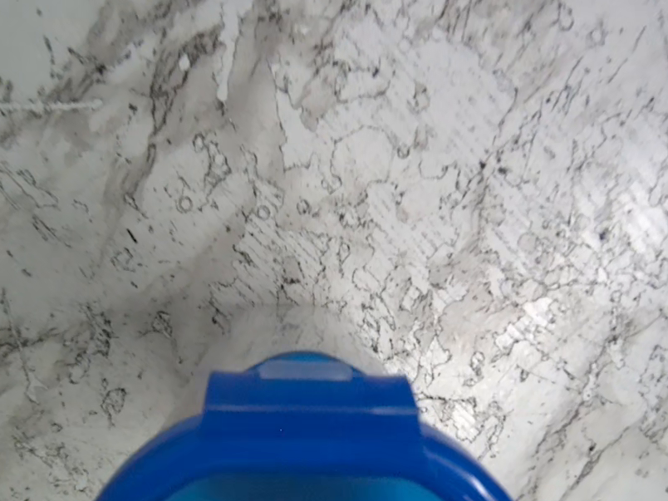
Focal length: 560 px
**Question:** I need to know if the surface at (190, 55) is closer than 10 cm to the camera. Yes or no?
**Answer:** no

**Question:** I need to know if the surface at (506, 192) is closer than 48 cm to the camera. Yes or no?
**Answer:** yes

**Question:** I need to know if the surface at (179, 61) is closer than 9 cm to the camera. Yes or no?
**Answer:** no

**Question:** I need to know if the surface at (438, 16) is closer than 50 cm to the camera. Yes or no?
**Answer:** yes

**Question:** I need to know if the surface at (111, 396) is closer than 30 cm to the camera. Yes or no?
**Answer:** yes

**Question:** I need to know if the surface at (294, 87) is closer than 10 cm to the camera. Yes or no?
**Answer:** no

